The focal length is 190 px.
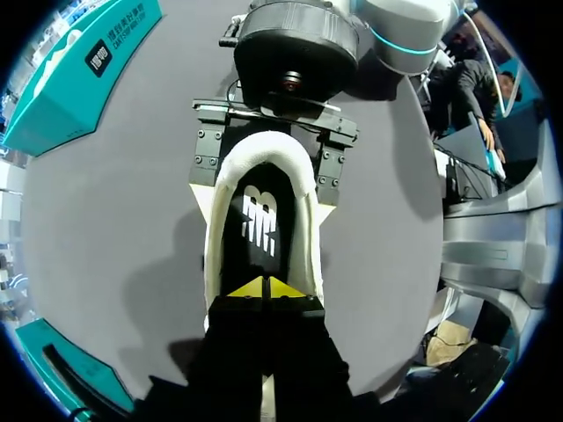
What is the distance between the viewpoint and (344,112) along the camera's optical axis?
22.6 cm

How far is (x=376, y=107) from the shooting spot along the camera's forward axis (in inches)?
9.39

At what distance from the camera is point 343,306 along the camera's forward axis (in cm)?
20.4

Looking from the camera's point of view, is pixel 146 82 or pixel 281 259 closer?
pixel 281 259

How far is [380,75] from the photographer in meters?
0.253

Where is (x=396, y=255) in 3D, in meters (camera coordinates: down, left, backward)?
(0.065, -0.174, -0.222)

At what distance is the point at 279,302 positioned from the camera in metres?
0.085

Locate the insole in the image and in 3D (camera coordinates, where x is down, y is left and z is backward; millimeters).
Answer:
(259,221), at (9, 13, -160)

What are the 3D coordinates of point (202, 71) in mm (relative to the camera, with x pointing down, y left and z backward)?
(-201, 105, -200)

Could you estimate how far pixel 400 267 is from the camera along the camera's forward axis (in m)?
0.222

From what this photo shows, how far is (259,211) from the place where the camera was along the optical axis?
0.524 ft

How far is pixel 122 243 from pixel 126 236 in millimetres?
11

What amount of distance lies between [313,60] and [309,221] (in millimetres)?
85

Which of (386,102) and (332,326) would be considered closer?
(332,326)

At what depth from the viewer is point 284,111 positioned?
118 millimetres

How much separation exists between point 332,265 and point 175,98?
0.295m

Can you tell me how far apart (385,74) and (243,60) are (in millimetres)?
374

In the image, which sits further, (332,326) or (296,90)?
(332,326)
